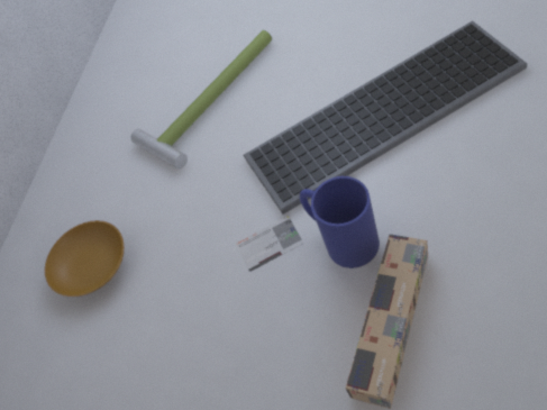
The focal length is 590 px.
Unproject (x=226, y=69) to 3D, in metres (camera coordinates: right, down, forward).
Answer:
(-0.080, -0.232, 1.020)

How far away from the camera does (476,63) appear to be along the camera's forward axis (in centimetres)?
90.0

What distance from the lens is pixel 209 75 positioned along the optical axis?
1060 mm

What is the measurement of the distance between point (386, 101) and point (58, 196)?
555mm

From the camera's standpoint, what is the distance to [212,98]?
1.004 metres

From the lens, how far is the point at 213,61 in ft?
3.539

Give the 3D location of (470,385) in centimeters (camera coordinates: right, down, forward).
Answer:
(22.5, 20.7, 65.9)

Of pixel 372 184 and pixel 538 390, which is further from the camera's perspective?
pixel 372 184

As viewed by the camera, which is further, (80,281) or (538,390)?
(80,281)

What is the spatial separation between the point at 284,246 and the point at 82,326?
1.009 ft

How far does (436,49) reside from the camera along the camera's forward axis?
93.6 cm

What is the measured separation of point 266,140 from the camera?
36.34 inches

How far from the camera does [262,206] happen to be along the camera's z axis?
34.42 inches

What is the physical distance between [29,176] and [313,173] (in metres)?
0.500

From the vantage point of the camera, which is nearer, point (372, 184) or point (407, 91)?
point (372, 184)

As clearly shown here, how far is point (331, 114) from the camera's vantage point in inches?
36.03

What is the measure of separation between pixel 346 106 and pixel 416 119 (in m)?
0.113
